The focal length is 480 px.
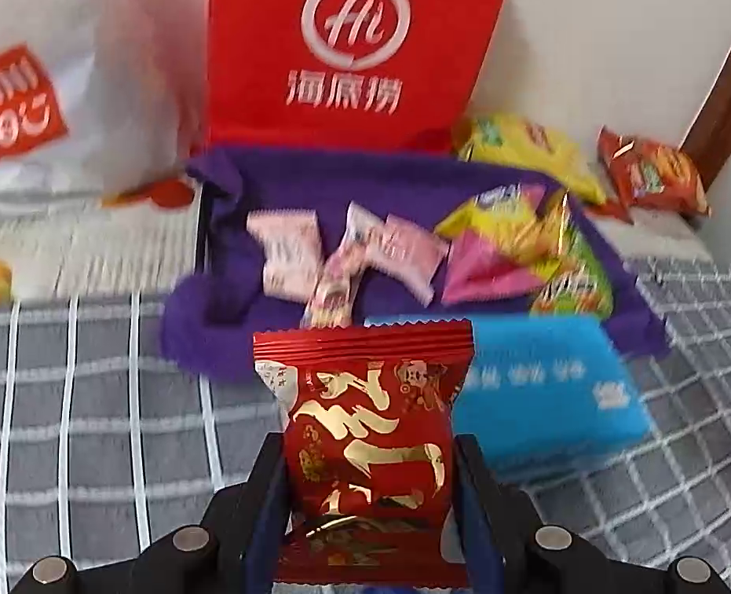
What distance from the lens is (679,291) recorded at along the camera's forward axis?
42.1cm

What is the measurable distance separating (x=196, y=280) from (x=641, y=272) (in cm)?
40.1

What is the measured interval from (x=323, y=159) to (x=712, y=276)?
453 mm

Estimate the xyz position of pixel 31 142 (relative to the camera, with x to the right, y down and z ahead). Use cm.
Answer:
(-24.9, -11.9, 28.5)

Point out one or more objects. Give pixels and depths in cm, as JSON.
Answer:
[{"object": "red foil snack packet", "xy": [367, 447], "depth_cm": 9.9}, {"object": "grey checked bed cover", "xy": [26, 431], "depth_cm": 21.5}, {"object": "purple cloth", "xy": [214, 321], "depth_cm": 25.6}, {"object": "white plastic bag", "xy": [2, 46], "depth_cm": 22.2}, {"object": "red paper bag", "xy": [356, 15], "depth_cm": 32.6}, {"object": "blue tissue pack", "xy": [552, 400], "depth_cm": 22.9}]

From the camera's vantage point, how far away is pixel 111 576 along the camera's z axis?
6.7 cm

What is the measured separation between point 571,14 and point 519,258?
0.342m

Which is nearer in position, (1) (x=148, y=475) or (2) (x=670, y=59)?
(1) (x=148, y=475)

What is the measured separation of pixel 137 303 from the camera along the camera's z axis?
28.4cm

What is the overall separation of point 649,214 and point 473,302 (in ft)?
1.213

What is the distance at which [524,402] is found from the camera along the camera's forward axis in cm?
22.5

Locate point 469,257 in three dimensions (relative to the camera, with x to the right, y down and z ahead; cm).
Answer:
(7.3, -2.8, 33.2)

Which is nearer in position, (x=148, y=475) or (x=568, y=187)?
(x=148, y=475)

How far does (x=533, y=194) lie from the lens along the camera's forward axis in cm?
36.1

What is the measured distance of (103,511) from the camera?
0.199m

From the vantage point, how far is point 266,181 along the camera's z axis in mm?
393

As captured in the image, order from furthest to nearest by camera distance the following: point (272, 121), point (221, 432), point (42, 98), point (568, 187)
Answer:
point (568, 187) → point (272, 121) → point (42, 98) → point (221, 432)

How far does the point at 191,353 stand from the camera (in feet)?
0.829
